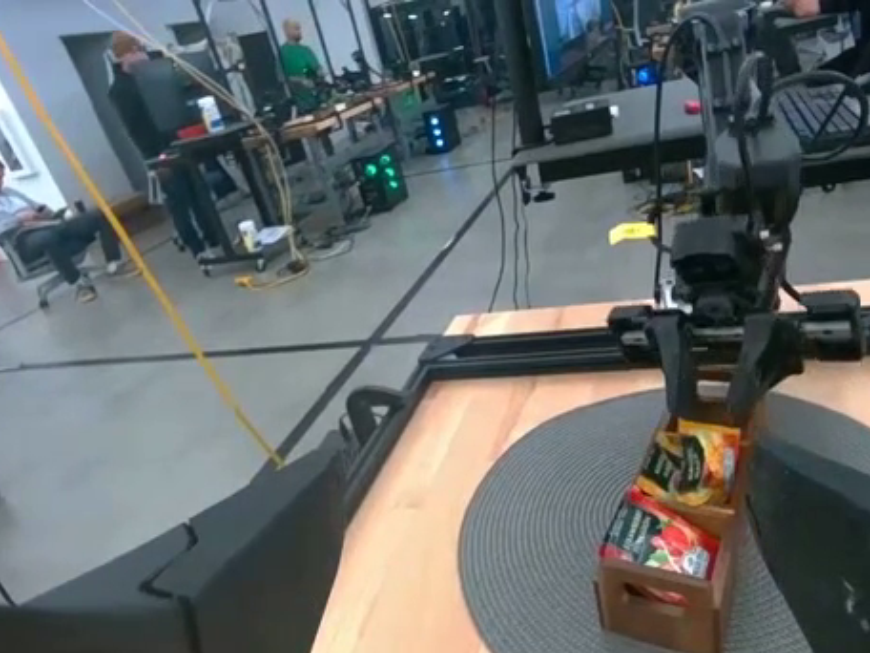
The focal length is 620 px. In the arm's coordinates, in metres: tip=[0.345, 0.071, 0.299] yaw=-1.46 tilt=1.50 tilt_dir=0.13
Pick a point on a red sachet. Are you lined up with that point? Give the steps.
Red sachet: at (670, 537)
Where the gripper would land if lowered straight down: below the picture
Error right in the picture ≈ 0.067 m
Error up in the picture ≈ 0.238 m
Picture right, in the arm's axes = (cos(yaw), sin(yaw)) = (cos(-1.46), sin(-1.46)) = (0.111, -0.994)
Picture up, in the arm's axes = (-sin(yaw), cos(yaw)) = (0.994, 0.111)
Move = error right · picture right + error up · picture up = 0.067 · (0.111, -0.994) + 0.238 · (0.994, 0.111) = (0.244, -0.040) m
Goal = tip + move = (0.345, 0.071) + (0.244, -0.040) = (0.589, 0.031) m
Length of the move = √(0.244² + (-0.040)²) = 0.247 m
Lined up (within 0.02 m)? 0.247 ≥ 0.02, so no
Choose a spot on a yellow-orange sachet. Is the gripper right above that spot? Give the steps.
Yellow-orange sachet: at (699, 464)
Where the gripper would land if lowered straight down: below the picture
Error right in the picture ≈ 0.107 m
Error up in the picture ≈ 0.305 m
Picture right, in the arm's axes = (cos(yaw), sin(yaw)) = (cos(-1.46), sin(-1.46)) = (0.111, -0.994)
Picture up, in the arm's axes = (-sin(yaw), cos(yaw)) = (0.994, 0.111)
Move = error right · picture right + error up · picture up = 0.107 · (0.111, -0.994) + 0.305 · (0.994, 0.111) = (0.315, -0.073) m
Goal = tip + move = (0.345, 0.071) + (0.315, -0.073) = (0.660, -0.002) m
Length of the move = √(0.315² + (-0.073)²) = 0.323 m
Lined up (within 0.02 m)? 0.323 ≥ 0.02, so no
